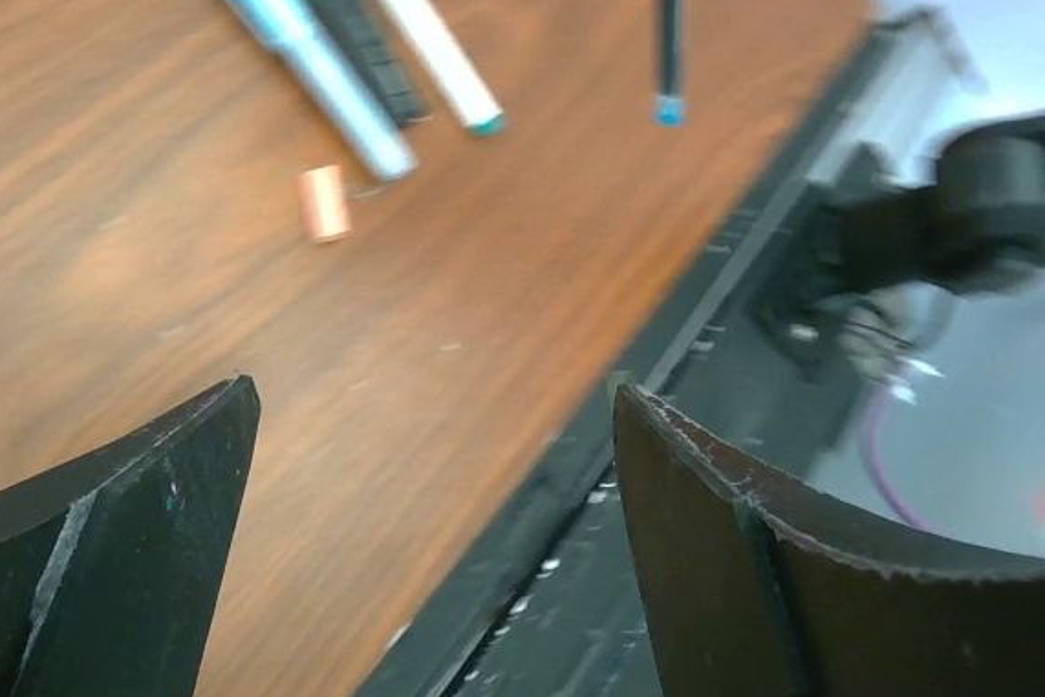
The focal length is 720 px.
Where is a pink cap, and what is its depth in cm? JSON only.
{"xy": [323, 202], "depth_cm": 30.5}
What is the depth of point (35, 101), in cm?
26.3
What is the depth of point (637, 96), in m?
0.426
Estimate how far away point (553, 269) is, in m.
0.371
